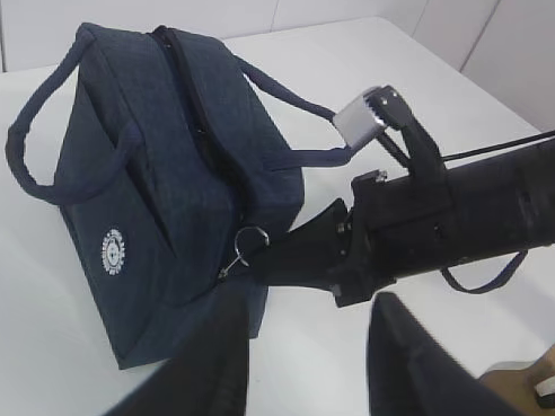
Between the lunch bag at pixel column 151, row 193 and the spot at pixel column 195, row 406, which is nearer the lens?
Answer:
The spot at pixel column 195, row 406.
